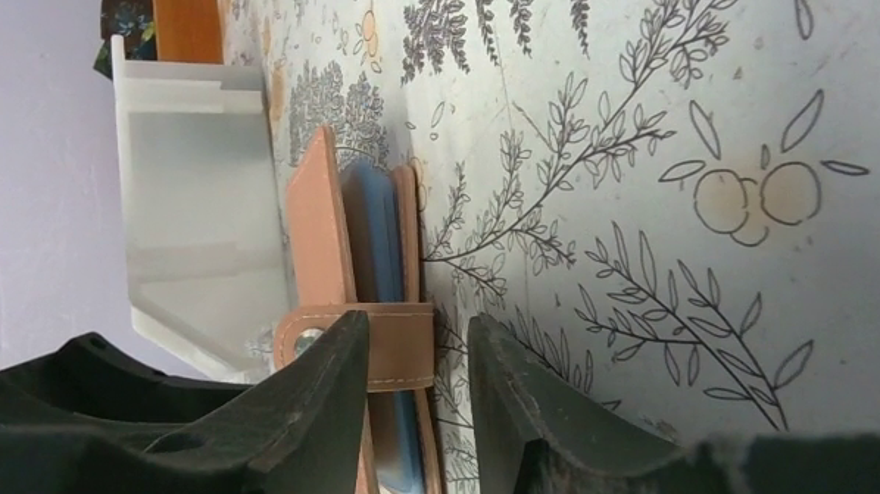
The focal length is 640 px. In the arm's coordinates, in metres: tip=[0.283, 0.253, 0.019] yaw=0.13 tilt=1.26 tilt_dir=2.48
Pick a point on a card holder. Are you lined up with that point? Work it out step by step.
Card holder: at (399, 338)
Where the gripper would land if it went straight down: (479, 322)
Error right in the picture ≈ -0.012 m
Error up in the picture ≈ -0.006 m
Picture right, in the arm's axes = (cos(yaw), sin(yaw)) = (cos(0.13), sin(0.13)) = (0.992, 0.130)
Picture up, in the arm's axes = (-sin(yaw), cos(yaw)) = (-0.130, 0.992)
Move = error right * picture right + error up * picture up = -0.012 * (0.992, 0.130) + (-0.006) * (-0.130, 0.992) = (-0.011, -0.008) m
Target = tip + move = (0.283, 0.253) + (-0.011, -0.008) = (0.272, 0.245) m
Distance to move = sqrt((-0.011)^2 + (-0.008)^2) = 0.014 m
Lined up (within 0.02 m)? 0.014 < 0.02, so yes
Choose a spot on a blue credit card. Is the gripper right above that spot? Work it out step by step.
Blue credit card: at (390, 406)
Where the gripper would land if it went straight down: (479, 322)
Error right in the picture ≈ -0.023 m
Error up in the picture ≈ -0.027 m
Picture right, in the arm's axes = (cos(yaw), sin(yaw)) = (cos(0.13), sin(0.13)) = (0.992, 0.130)
Picture up, in the arm's axes = (-sin(yaw), cos(yaw)) = (-0.130, 0.992)
Move = error right * picture right + error up * picture up = -0.023 * (0.992, 0.130) + (-0.027) * (-0.130, 0.992) = (-0.019, -0.030) m
Target = tip + move = (0.283, 0.253) + (-0.019, -0.030) = (0.264, 0.223) m
Distance to move = sqrt((-0.019)^2 + (-0.030)^2) = 0.036 m
Lined up (within 0.02 m)? 0.036 >= 0.02, so no
